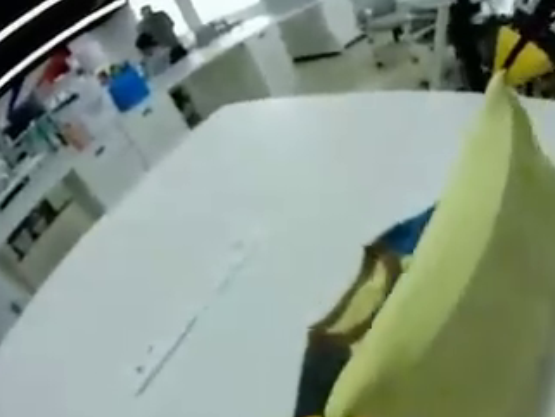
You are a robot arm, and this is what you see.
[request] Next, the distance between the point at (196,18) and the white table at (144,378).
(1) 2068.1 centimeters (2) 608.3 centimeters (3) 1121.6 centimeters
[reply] (2) 608.3 centimeters
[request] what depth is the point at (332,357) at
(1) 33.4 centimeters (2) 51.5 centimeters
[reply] (1) 33.4 centimeters
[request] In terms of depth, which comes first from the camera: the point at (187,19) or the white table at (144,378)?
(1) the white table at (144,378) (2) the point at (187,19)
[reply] (1) the white table at (144,378)
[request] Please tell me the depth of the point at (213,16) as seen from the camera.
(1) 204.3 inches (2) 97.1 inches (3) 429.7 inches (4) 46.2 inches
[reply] (1) 204.3 inches
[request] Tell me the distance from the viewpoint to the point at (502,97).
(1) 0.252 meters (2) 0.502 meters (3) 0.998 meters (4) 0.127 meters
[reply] (1) 0.252 meters
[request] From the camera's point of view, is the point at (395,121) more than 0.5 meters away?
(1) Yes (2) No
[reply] (1) Yes
